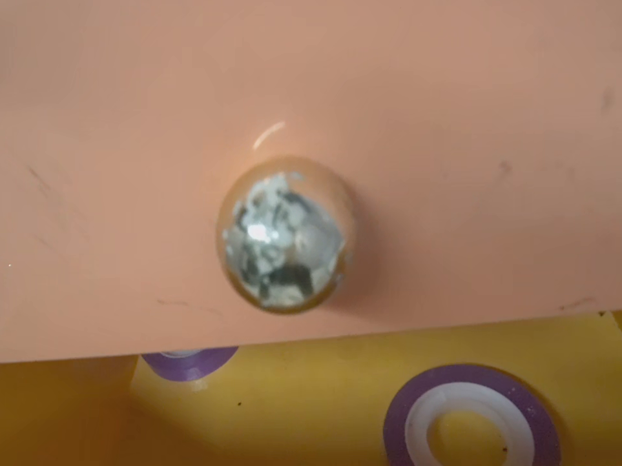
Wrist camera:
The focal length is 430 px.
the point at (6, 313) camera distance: 3.1 in
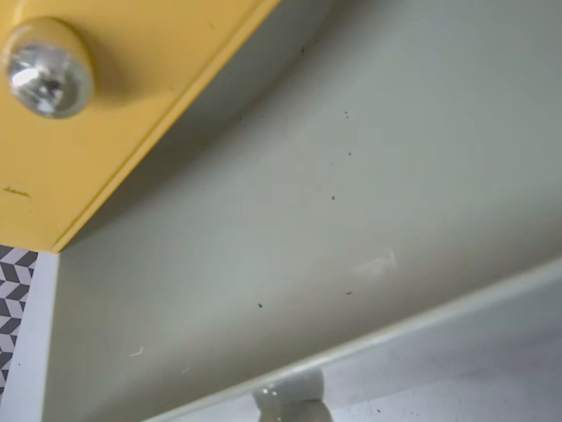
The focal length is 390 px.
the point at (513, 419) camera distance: 5.0 in
